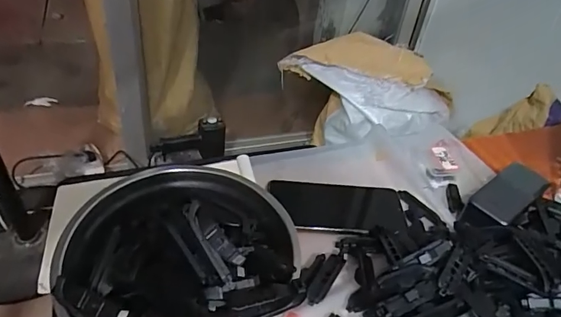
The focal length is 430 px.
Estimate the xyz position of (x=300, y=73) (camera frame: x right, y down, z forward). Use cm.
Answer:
(5.9, -24.6, 123.1)

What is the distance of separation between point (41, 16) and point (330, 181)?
2.070 meters

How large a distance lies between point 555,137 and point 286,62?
71.2 centimetres

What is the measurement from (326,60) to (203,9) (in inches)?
60.69

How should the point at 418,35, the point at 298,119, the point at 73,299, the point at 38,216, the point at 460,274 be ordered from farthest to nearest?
the point at 298,119, the point at 418,35, the point at 38,216, the point at 460,274, the point at 73,299

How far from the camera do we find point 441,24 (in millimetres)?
1235

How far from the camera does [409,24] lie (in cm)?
126.0

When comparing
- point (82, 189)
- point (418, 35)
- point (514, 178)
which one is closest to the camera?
point (82, 189)

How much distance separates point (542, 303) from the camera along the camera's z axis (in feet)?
1.283

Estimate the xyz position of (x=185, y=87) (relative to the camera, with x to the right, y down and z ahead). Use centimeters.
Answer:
(-30.1, -22.7, 138.0)

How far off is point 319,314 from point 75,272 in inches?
8.68

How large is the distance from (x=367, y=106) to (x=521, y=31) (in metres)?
0.417

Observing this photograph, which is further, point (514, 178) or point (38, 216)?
point (38, 216)

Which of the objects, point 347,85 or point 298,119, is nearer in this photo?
point 347,85

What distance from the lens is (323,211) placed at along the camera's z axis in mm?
567

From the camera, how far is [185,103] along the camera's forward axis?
139.2 centimetres

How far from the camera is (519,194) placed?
0.517m

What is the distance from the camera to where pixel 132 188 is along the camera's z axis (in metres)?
0.434

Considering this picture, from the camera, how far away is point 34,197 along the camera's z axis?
3.936ft

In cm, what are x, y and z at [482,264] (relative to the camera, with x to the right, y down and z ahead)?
(19.7, 10.3, 40.9)

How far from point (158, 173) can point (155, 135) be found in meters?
0.918

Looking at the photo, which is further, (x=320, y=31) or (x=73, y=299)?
(x=320, y=31)

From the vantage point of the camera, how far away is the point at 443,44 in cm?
121.2
